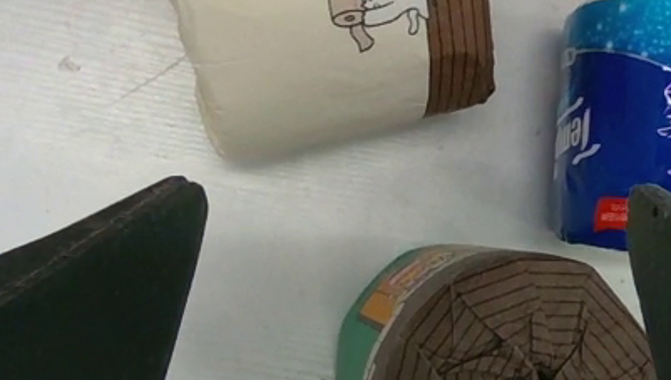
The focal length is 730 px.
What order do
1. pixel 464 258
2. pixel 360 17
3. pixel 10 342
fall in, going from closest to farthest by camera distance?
1. pixel 10 342
2. pixel 360 17
3. pixel 464 258

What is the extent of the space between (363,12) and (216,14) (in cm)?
5.1

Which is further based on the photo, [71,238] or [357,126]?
[357,126]

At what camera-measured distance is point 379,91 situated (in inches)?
10.72

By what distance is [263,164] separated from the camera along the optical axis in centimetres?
35.3

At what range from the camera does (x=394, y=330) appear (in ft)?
0.857

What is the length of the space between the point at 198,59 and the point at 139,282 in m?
0.140

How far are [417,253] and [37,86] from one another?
0.618 feet

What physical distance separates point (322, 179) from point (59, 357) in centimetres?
25.5

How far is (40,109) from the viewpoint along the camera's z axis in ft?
1.127

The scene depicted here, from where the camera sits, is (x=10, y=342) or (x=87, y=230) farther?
(x=87, y=230)

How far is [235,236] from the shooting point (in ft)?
1.156

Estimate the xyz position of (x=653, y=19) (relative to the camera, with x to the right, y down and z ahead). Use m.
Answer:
(0.129, -0.069, 0.274)

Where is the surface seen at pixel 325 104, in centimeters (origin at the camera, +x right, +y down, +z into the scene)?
(-0.3, -3.2, 27.2)

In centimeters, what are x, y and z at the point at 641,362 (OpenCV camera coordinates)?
(10.9, 6.2, 25.3)

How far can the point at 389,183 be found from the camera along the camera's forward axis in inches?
14.12

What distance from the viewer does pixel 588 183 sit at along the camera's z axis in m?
0.298

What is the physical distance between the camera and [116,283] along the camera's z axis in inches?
4.70

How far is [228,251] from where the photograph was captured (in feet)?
1.155

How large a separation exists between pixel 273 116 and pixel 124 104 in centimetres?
10.7

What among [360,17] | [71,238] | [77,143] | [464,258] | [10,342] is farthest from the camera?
[77,143]

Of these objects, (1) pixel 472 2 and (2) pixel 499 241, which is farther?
(2) pixel 499 241

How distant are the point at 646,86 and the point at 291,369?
0.206 meters
